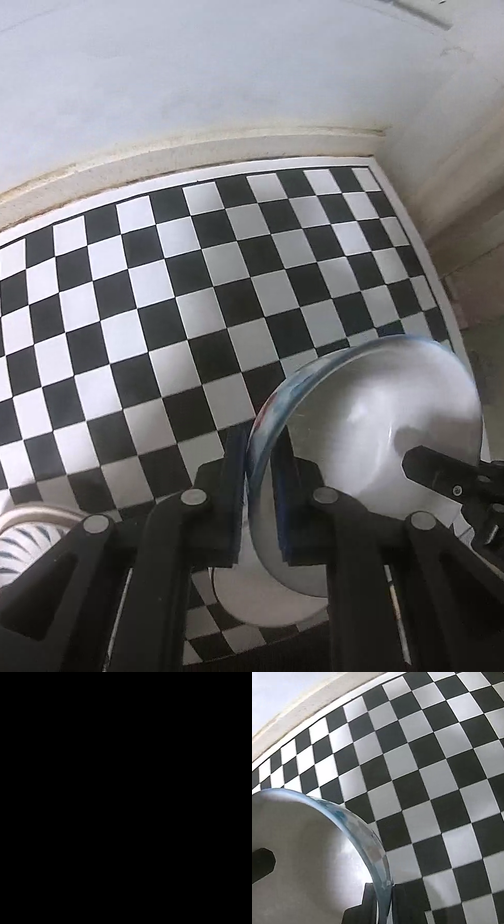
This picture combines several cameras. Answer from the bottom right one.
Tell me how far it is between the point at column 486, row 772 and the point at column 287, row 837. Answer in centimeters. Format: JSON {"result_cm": 23.5}
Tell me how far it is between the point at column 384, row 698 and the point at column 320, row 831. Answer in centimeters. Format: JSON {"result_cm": 27.3}
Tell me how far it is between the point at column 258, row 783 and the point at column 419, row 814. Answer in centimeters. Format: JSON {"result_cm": 35.6}
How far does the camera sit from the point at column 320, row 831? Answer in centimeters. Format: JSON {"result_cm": 15.2}
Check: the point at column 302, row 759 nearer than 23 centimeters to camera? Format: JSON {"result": false}
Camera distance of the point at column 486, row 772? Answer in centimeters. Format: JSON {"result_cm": 25.1}
